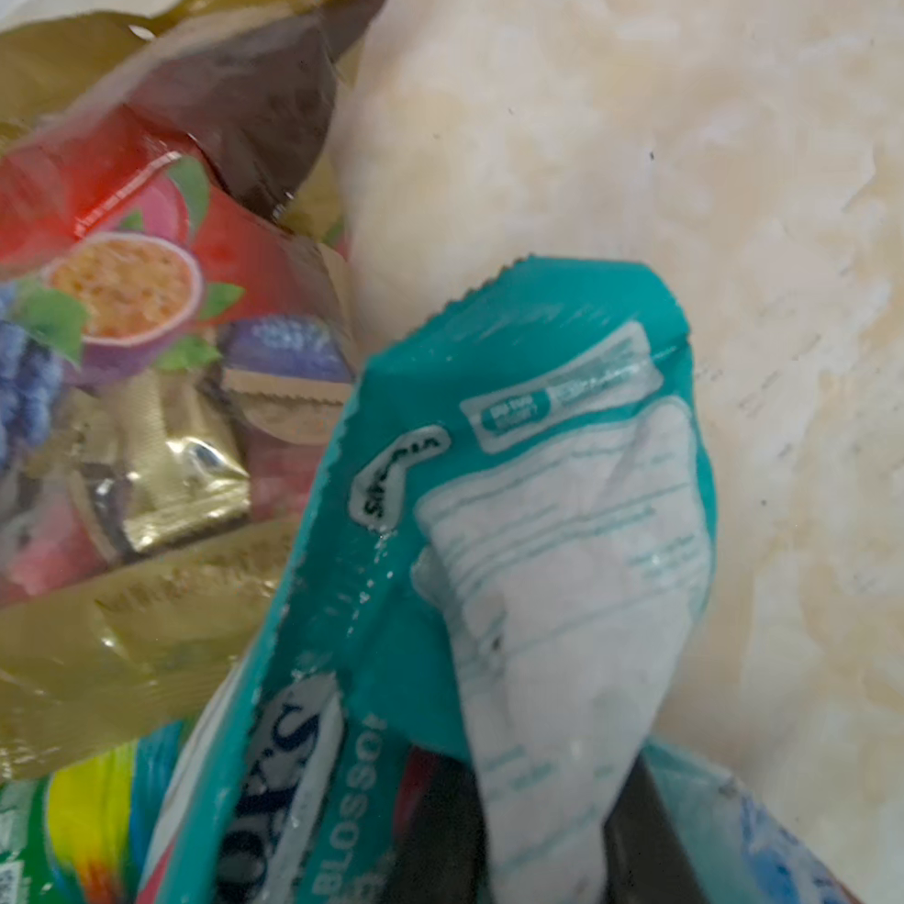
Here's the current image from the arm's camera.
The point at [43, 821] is 3 centimeters above the table.
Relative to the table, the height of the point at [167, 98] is 8 centimeters.
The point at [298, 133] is 5 centimeters above the table.
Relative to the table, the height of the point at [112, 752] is 3 centimeters.
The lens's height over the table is 19 centimeters.
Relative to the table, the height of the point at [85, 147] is 8 centimeters.
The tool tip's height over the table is 8 centimeters.
